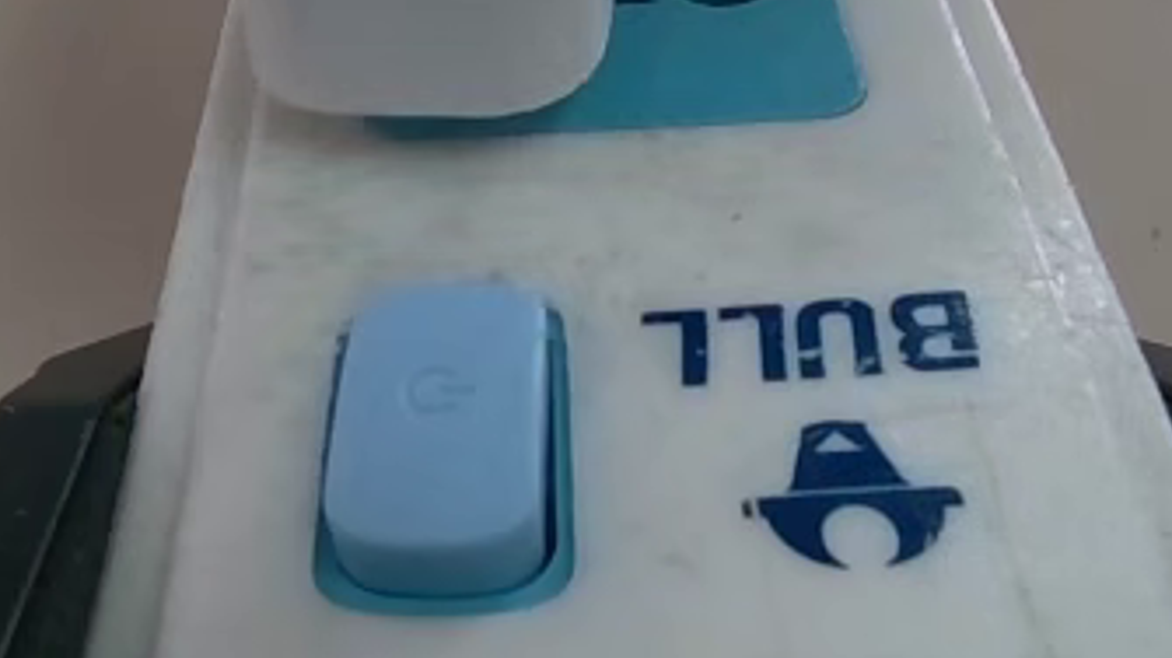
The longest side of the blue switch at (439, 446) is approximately 17 millimetres.
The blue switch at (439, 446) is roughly 11 millimetres across.
